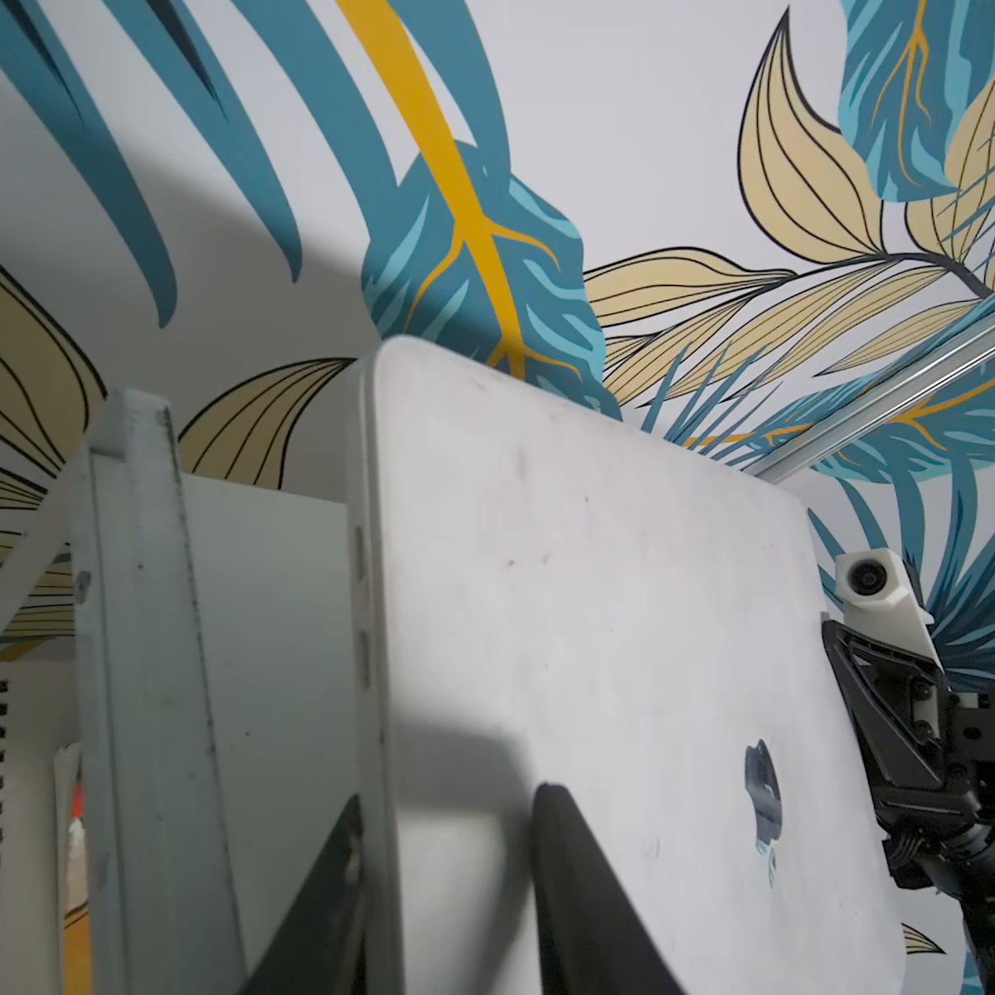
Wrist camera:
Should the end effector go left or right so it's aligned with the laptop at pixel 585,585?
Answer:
right
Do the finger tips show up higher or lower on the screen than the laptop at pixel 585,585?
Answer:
lower
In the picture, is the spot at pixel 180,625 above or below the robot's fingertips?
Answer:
above
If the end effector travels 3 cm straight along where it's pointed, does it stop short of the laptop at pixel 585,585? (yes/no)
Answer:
yes
